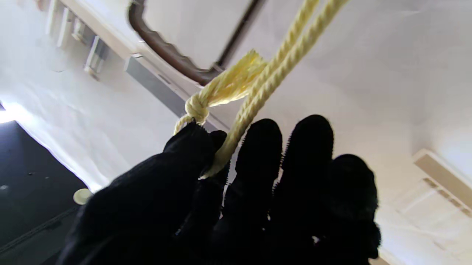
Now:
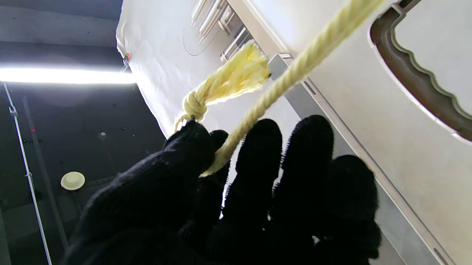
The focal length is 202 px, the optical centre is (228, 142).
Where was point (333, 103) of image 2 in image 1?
[188, 85]
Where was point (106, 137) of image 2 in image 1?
[8, 190]
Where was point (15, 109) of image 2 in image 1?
out of view
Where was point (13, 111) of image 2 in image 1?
out of view
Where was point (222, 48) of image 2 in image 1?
[85, 57]
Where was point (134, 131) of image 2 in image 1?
[45, 173]
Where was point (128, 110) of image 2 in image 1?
[30, 152]
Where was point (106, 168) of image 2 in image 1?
[19, 224]
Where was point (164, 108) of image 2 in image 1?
[51, 134]
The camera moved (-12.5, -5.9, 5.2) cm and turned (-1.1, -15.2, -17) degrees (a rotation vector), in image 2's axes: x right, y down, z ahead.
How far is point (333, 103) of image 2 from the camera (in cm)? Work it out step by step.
Same point in image 1: (188, 85)
Lens distortion: small
With the camera's turn undone = (188, 85) rotated by (1.1, 15.2, 17) degrees = (260, 80)
Shift in x = 260 - 333 = -73 px
Pixels from centre = 260 - 228 = 32 px
Depth = (focal length × move right - pixels from centre × move ahead) / shift = (202 × (-12.5) - 32 × 5.2) / (-73) = (-2525 - 166.4) / (-73) = -2691.4 / (-73) = 36.9 cm
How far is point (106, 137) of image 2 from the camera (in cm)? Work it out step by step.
Same point in image 1: (8, 190)
Lens distortion: too large to triangulate
Depth by eye ≈ 162.5 cm
